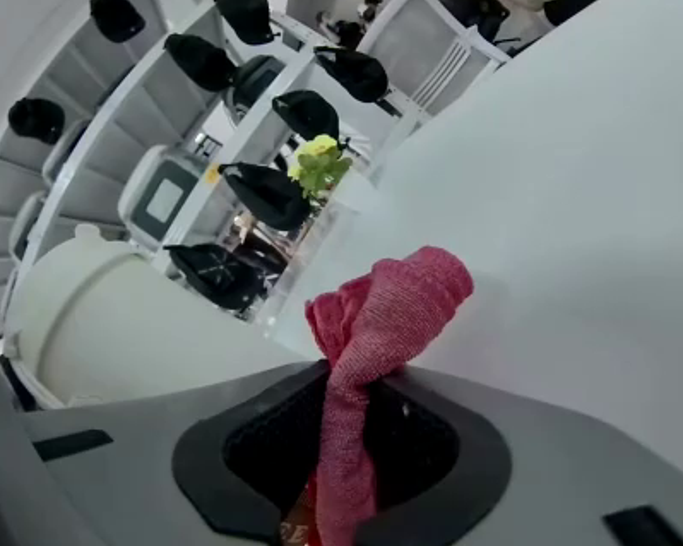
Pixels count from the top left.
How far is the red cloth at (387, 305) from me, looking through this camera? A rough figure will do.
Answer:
I'd say 10 cm.
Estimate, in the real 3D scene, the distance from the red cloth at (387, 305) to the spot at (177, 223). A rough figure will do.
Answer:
They're about 74 cm apart.
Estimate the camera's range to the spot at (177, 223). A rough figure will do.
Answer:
Maybe 64 cm.
